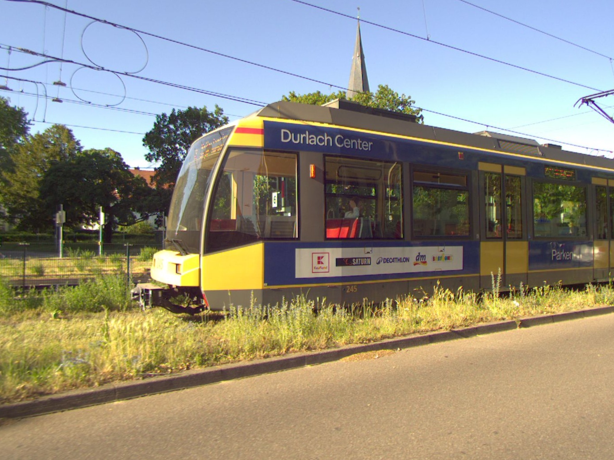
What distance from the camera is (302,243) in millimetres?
6395

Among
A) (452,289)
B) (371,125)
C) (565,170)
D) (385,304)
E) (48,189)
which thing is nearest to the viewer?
(385,304)

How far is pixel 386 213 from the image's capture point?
7.40m

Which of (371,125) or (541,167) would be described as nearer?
(371,125)

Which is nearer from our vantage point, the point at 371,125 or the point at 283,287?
the point at 283,287

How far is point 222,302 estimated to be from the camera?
19.6 ft

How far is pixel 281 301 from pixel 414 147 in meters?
3.54

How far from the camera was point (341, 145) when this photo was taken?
6836 mm

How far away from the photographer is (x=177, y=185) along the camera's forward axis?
5.90 meters

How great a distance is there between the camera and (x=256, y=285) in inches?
240

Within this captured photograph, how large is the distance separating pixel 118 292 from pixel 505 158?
775 cm

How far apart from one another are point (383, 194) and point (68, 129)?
59867 mm

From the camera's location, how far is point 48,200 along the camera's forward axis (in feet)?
135

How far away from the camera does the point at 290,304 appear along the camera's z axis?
20.1ft

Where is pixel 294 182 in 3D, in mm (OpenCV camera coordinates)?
(-184, -651, 6263)

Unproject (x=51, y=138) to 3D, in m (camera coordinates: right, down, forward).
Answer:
(-33.50, -11.52, 55.62)

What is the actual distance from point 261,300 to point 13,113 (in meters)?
67.8

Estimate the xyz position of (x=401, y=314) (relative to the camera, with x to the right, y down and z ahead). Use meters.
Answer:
(1.48, 1.28, 7.04)

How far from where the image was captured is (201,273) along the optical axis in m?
5.77

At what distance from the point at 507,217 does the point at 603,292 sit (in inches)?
122

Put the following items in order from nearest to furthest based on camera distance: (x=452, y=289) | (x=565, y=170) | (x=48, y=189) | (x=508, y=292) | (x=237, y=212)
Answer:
(x=237, y=212) < (x=452, y=289) < (x=508, y=292) < (x=565, y=170) < (x=48, y=189)

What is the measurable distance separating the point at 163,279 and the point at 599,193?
1085cm

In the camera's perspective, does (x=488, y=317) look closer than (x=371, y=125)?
Yes
